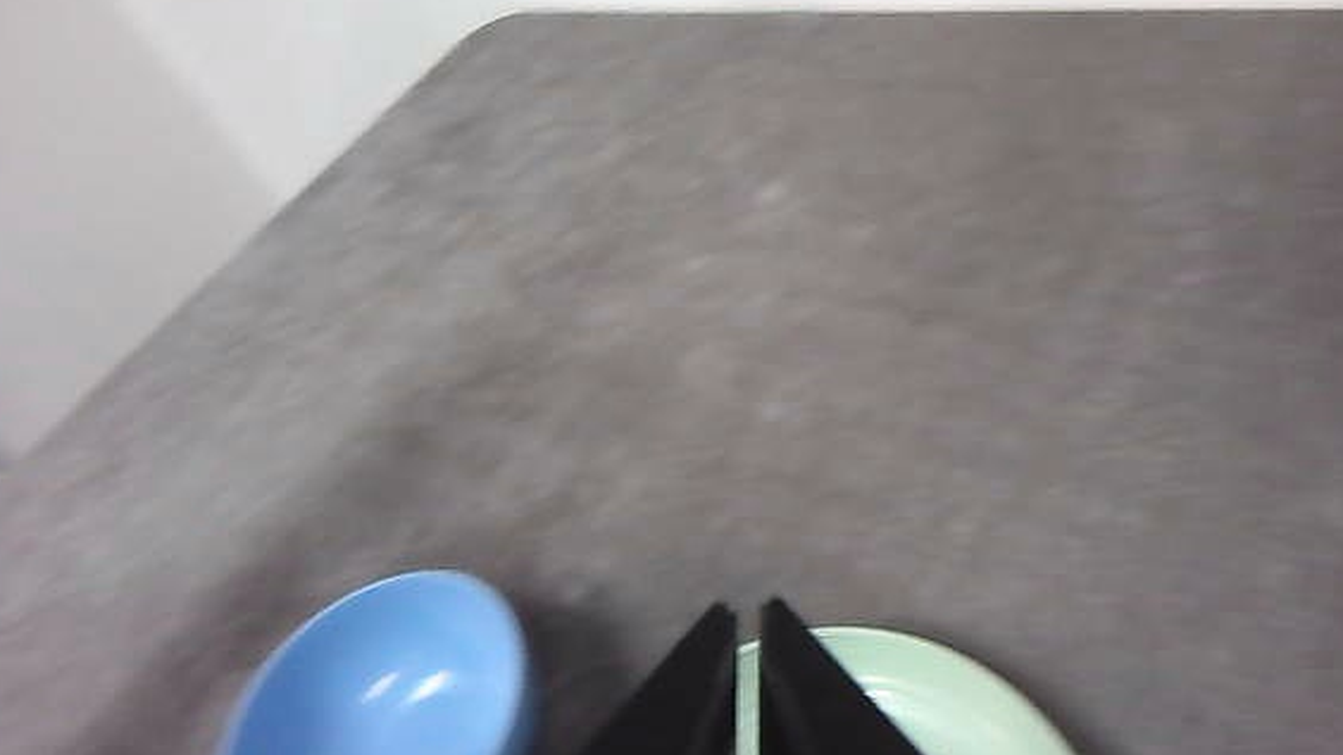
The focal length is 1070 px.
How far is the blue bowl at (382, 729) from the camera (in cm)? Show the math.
Real size ~ 13.1 cm
Edge pixels: (222, 743), (533, 721)
Size in the image = sqrt((533 - 222)**2 + (743 - 721)**2) = 312 px
Distance from the camera = focal length * real size / size in the image = 1070 * 13.1 / 312 = 44.9 cm
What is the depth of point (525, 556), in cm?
53.9
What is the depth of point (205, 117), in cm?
131.5
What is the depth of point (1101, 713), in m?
0.396
